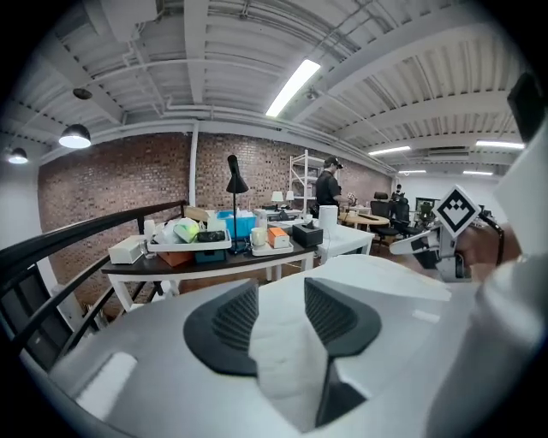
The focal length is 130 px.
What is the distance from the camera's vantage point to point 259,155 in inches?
105.52

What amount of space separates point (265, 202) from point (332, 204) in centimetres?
158.7

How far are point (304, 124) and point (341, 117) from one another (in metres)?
0.93

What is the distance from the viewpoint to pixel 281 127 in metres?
2.47

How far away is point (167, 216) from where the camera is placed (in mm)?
2103

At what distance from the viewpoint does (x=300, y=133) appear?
109.95 inches

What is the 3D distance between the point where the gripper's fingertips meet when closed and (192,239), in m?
0.58

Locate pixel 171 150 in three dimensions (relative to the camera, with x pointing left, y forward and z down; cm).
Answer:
(205.9, 196.2, -127.5)

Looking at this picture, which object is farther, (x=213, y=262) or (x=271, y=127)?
(x=271, y=127)

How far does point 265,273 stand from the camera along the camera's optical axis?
1660 mm

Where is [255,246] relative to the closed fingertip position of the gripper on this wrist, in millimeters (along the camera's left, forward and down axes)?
(130, 606, 120)

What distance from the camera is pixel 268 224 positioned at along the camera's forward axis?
1038mm

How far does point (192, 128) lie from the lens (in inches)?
79.06

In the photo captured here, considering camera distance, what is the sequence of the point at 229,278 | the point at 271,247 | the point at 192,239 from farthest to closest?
the point at 229,278 > the point at 271,247 > the point at 192,239

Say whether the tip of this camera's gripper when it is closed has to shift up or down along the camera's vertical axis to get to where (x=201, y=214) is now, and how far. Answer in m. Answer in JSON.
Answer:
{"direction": "up", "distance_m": 0.066}

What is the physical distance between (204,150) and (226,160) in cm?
48.9

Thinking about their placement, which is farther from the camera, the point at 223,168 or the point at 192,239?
the point at 223,168

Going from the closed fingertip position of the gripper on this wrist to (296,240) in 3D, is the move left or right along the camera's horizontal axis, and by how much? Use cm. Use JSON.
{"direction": "right", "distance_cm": 12.2}

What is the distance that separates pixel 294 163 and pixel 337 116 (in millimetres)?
1554

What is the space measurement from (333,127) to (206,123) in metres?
3.07

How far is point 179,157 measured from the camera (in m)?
2.05

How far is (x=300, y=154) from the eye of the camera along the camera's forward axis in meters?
3.08

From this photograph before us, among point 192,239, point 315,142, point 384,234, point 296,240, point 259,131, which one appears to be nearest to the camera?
point 192,239

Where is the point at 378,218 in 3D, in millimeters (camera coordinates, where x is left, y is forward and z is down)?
(-1580, 1719, 39)

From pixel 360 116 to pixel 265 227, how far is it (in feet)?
8.47

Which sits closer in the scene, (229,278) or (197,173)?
(229,278)

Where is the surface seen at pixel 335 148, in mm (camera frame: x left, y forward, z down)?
(-1741, 3455, -2040)
